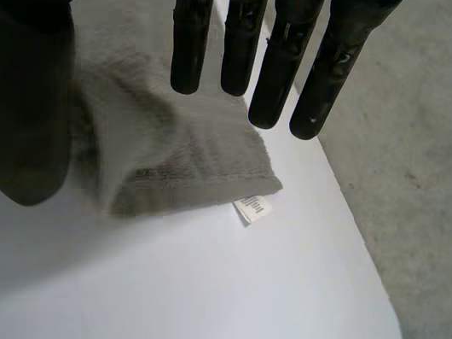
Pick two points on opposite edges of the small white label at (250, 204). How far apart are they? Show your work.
Real span: about 2.3 cm
Edges: (246, 197), (259, 218)
Span in the image = sqrt((259 - 246)^2 + (218 - 197)^2) = 25 px
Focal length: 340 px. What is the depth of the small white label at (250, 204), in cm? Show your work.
Distance = focal length * real span / span in the image = 340 * 2.3 / 25 = 31.3 cm
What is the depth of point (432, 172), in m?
0.52
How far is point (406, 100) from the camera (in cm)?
53.0
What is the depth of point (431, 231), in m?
0.53
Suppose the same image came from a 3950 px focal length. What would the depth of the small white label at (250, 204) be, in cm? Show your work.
Distance = focal length * real span / span in the image = 3950 * 2.3 / 25 = 363.4 cm
